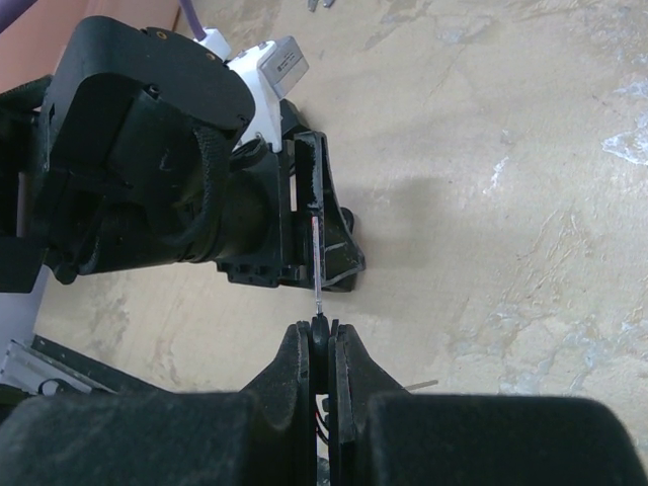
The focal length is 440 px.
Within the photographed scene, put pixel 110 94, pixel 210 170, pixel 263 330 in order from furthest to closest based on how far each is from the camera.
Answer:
pixel 263 330 → pixel 210 170 → pixel 110 94

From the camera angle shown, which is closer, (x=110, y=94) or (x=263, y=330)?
(x=110, y=94)

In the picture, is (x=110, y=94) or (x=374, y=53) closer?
(x=110, y=94)

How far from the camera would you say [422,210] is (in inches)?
13.54

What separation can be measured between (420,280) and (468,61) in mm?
182

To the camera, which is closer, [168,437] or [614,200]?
[168,437]

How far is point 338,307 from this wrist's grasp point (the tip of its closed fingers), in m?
0.220

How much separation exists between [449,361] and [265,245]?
0.150 metres

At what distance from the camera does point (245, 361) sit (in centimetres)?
41.2

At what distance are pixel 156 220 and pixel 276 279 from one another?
0.326 ft

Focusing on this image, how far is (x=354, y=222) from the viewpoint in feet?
1.240

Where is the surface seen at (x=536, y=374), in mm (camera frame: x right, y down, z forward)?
(132, 82, 269)

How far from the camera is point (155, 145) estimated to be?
173 mm

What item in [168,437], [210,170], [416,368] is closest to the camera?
[168,437]

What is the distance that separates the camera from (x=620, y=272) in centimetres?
25.7

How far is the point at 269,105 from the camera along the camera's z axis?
26.6 centimetres

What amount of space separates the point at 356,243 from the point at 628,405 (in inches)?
8.43

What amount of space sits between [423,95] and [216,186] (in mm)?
241

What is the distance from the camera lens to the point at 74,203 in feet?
0.620

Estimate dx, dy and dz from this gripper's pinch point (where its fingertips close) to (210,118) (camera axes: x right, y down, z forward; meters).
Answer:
(-0.044, -0.076, 0.021)

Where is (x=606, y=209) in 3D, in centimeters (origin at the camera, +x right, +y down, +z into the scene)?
(17.6, -2.1, 26.9)

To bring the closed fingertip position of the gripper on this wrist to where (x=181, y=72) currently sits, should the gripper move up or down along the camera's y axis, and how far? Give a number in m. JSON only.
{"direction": "up", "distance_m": 0.094}

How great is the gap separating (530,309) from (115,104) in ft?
0.848

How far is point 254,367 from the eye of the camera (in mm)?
404

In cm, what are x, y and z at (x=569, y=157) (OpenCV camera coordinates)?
(16.4, -5.7, 29.0)

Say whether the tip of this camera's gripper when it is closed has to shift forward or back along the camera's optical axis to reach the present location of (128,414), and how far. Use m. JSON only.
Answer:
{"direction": "back", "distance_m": 0.115}

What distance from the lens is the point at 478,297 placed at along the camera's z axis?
30.2cm
